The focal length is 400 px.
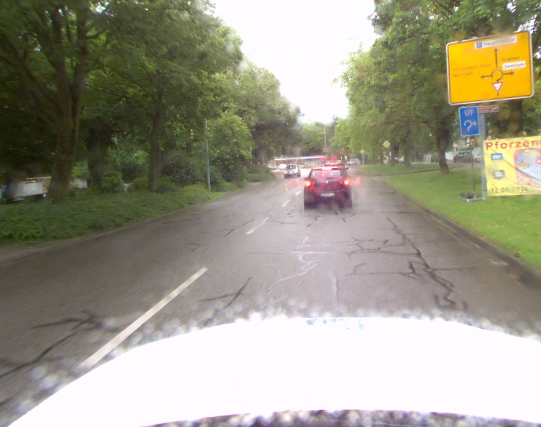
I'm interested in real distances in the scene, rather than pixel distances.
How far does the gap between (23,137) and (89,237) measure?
683 cm

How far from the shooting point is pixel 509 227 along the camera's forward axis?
712 centimetres

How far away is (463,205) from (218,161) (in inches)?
828

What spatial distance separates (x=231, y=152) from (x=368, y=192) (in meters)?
12.3

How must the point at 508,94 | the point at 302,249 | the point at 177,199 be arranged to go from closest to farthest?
the point at 302,249 < the point at 508,94 < the point at 177,199

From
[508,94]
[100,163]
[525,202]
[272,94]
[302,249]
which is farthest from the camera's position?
[272,94]

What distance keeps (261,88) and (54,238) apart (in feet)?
104

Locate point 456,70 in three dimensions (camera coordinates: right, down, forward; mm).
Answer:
(6041, -4543, 11851)

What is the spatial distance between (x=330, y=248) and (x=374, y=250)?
0.80 meters

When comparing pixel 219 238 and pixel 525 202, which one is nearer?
pixel 219 238

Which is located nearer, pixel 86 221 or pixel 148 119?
pixel 86 221

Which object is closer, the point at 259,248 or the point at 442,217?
the point at 259,248

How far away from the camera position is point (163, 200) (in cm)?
1716

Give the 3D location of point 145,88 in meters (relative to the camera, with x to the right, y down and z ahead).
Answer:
(-5.29, -5.41, 17.92)

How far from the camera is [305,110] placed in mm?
51409

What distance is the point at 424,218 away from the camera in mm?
10398

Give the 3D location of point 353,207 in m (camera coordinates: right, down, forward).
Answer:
(2.96, -0.23, 13.94)

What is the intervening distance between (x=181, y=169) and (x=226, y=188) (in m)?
4.78

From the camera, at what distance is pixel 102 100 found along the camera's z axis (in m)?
18.7

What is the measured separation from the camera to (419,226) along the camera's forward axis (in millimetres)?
9093

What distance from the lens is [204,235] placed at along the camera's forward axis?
31.6ft

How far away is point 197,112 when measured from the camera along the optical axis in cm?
1868

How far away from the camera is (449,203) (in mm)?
11566
